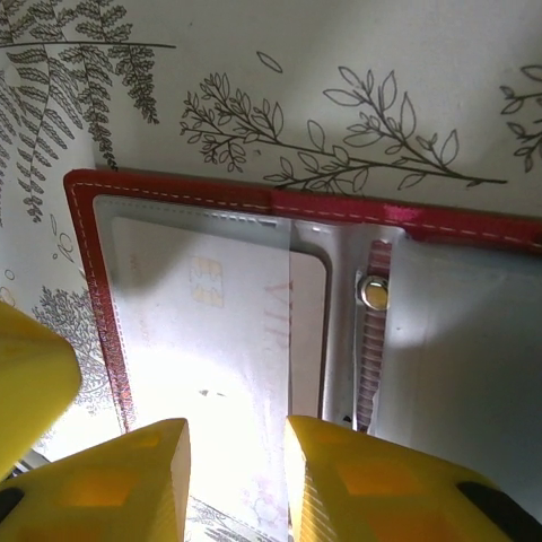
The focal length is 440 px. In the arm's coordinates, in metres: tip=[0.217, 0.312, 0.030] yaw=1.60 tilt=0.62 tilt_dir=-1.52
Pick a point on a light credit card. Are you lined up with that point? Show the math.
Light credit card: at (207, 339)
Spot straight below the gripper: (272, 400)
Error right in the picture ≈ -0.018 m
Error up in the picture ≈ 0.012 m
Picture right, in the arm's axes = (cos(yaw), sin(yaw)) = (cos(1.60), sin(1.60)) = (-0.029, 1.000)
Picture up, in the arm's axes = (-sin(yaw), cos(yaw)) = (-1.000, -0.029)
Move = error right × picture right + error up × picture up = -0.018 × (-0.029, 1.000) + 0.012 × (-1.000, -0.029) = (-0.011, -0.018) m
Target = tip + move = (0.217, 0.312) + (-0.011, -0.018) = (0.206, 0.294) m
Length of the move = √((-0.011)² + (-0.018)²) = 0.021 m
Lined up (within 0.02 m)? 0.021 ≥ 0.02, so no
